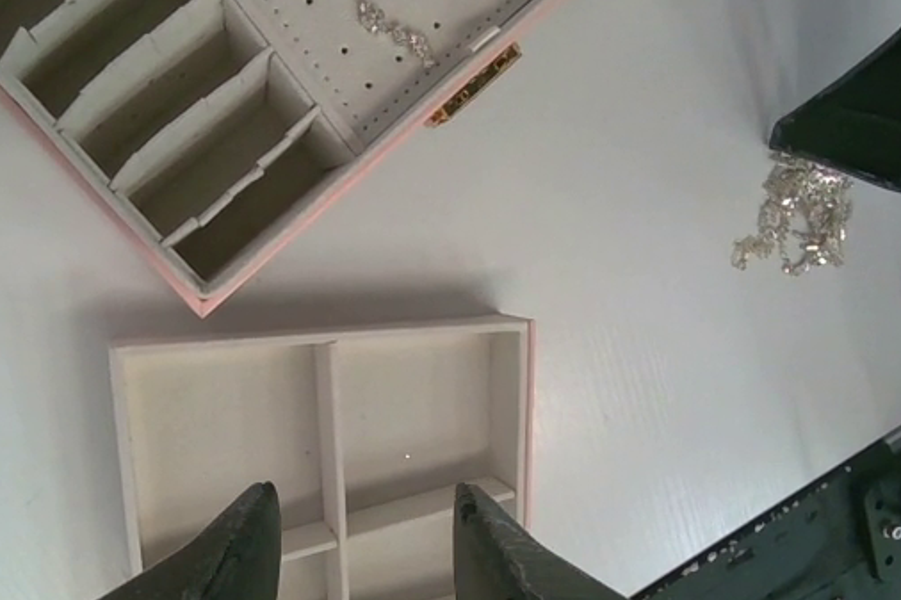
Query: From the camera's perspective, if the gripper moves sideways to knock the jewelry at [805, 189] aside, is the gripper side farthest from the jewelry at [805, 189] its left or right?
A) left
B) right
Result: A
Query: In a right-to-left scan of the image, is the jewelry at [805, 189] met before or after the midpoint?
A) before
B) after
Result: A
